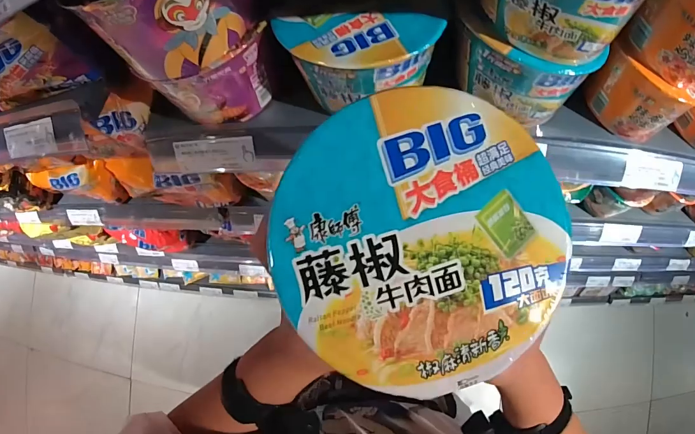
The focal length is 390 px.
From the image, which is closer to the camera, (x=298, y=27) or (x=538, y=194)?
(x=538, y=194)

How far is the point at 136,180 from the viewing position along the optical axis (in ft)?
1.732

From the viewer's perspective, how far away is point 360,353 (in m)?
0.171

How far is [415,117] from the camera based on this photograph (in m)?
0.178

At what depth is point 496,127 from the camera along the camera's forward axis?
0.586 feet

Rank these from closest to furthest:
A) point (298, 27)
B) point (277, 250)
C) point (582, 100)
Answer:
point (277, 250)
point (298, 27)
point (582, 100)

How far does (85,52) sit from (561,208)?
14.95 inches

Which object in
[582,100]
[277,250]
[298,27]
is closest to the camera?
[277,250]

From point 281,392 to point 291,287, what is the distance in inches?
7.12

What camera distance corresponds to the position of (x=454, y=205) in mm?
177

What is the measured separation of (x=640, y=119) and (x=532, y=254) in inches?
10.52

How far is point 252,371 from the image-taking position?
312 millimetres

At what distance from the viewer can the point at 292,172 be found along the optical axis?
0.578ft

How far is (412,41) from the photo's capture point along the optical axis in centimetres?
27.4

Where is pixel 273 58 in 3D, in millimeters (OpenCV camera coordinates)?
(-69, -152, 347)

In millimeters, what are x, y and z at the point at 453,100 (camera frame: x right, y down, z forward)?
(51, -56, 179)

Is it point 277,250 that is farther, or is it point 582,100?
point 582,100

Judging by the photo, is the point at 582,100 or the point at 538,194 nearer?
the point at 538,194

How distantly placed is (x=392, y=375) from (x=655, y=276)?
1.436 metres

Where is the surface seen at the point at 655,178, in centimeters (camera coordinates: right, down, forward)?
(36.2, -4.9, 35.3)

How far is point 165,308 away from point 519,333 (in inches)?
65.46

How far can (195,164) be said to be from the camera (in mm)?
406

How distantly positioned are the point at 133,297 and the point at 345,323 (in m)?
1.686
